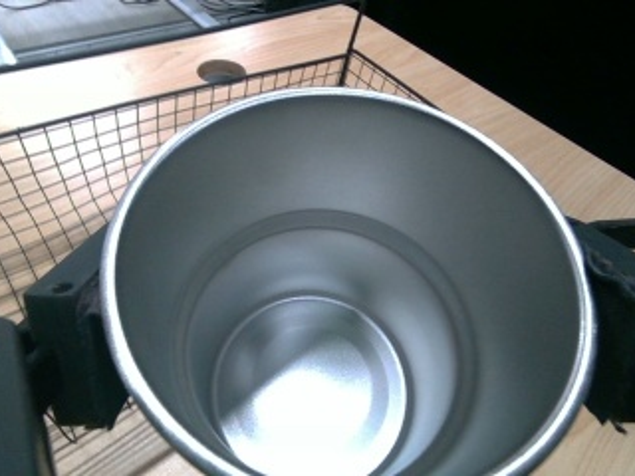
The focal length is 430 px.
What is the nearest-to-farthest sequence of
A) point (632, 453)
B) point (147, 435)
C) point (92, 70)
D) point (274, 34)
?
point (147, 435)
point (632, 453)
point (92, 70)
point (274, 34)

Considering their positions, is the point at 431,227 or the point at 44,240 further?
the point at 44,240

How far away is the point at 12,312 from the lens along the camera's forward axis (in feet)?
0.794

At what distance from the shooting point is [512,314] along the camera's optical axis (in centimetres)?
8.0

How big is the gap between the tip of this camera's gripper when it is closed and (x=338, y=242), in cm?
0.6

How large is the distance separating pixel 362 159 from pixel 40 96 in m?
0.390

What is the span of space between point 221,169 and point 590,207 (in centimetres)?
40.2

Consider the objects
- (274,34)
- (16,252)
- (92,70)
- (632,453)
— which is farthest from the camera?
(274,34)

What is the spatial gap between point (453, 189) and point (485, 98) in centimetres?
44.7

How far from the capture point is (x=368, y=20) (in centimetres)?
56.5

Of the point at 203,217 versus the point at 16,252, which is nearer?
the point at 203,217

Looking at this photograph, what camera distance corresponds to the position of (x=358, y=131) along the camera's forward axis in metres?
0.087

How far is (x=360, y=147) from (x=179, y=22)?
1828 mm

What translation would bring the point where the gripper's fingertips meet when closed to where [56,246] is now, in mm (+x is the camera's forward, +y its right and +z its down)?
(166, -171, 10)

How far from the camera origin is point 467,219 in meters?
0.088

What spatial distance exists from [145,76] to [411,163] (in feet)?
1.306

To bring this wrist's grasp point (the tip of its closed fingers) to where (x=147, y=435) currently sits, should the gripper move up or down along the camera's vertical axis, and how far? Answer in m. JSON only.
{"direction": "down", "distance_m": 0.103}

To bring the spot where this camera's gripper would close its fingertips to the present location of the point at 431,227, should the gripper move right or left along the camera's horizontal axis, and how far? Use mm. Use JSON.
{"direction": "right", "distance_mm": 21}

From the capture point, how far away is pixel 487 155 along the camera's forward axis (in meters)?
0.080

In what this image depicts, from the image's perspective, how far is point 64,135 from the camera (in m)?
0.344

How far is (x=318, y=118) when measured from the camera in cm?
8.5

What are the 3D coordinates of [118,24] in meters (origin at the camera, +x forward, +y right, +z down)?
(1.568, -0.734, -0.785)

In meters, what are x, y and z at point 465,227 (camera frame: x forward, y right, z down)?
(0.089, 0.031, -0.002)

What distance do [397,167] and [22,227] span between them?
28.3 centimetres

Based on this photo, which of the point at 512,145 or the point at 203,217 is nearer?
the point at 203,217

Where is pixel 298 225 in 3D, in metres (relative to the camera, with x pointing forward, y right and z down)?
(0.103, -0.005, -0.003)

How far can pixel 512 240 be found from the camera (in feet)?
0.263
